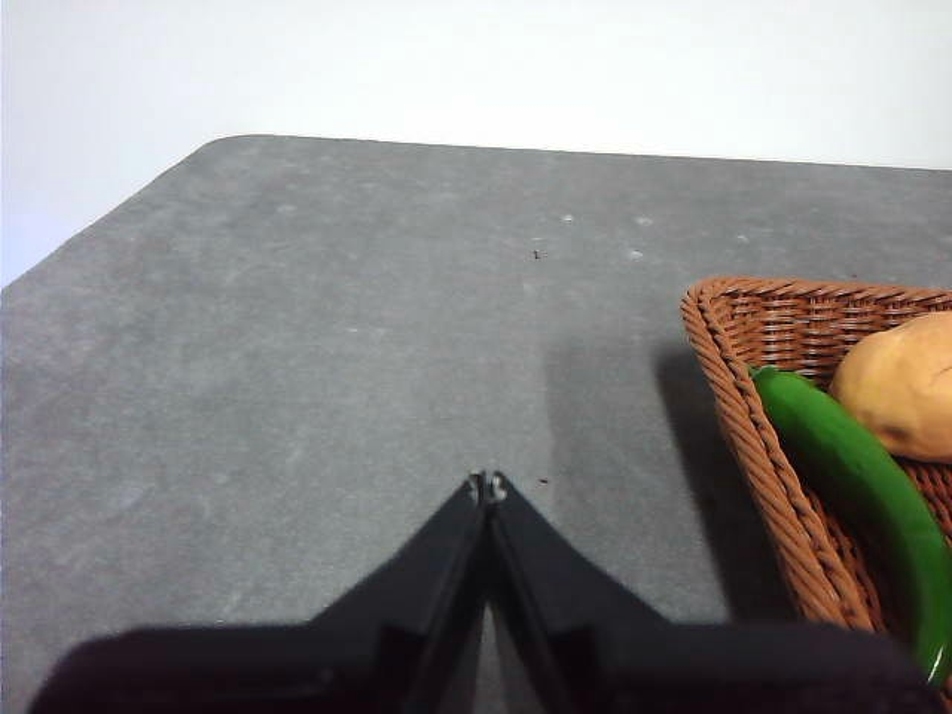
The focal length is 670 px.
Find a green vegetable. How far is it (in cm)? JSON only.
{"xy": [854, 475], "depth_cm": 26.0}
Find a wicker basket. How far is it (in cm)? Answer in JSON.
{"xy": [789, 323], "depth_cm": 34.2}
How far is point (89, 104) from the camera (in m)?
0.708
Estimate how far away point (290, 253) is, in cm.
48.5
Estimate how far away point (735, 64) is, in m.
0.685
